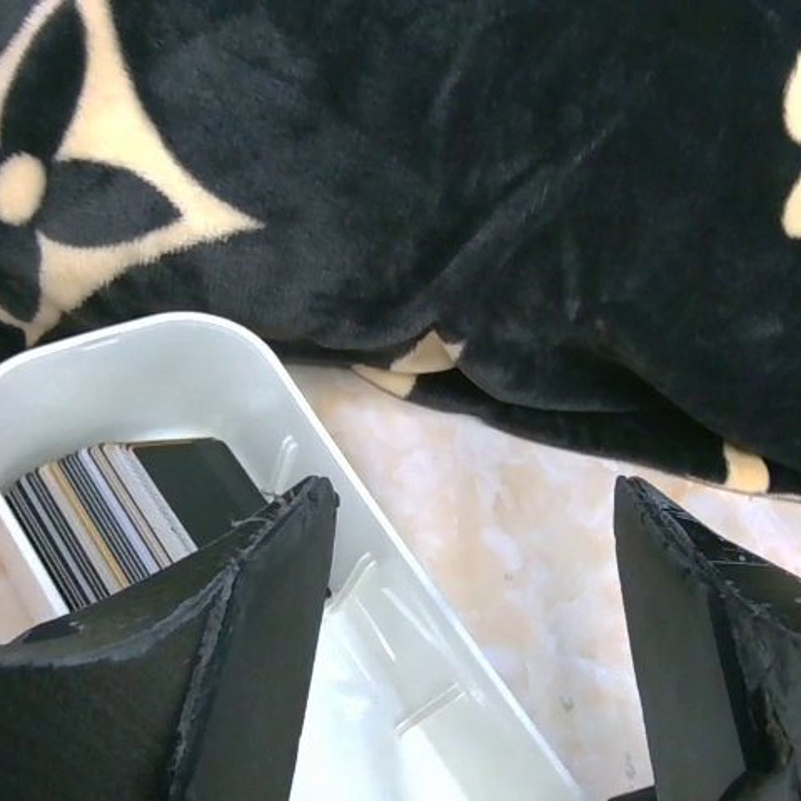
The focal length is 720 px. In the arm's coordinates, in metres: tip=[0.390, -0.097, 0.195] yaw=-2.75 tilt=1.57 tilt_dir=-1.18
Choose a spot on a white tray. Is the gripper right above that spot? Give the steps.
White tray: pixel (167, 376)
Spot straight below the gripper: (300, 730)
Error right in the image ≈ -0.080 m
Error up in the image ≈ 0.102 m
Image right, in the arm's axes = (cos(yaw), sin(yaw)) = (cos(-2.75), sin(-2.75)) = (-0.924, -0.382)
Image up, in the arm's axes = (-sin(yaw), cos(yaw)) = (0.382, -0.924)
Move = error right × image right + error up × image up = -0.080 × (-0.924, -0.382) + 0.102 × (0.382, -0.924) = (0.113, -0.064) m
New position = tip + move = (0.390, -0.097) + (0.113, -0.064) = (0.503, -0.161) m
Distance to move = √(0.113² + (-0.064)²) = 0.130 m
Lined up (within 0.02 m)? 0.130 ≥ 0.02, so no
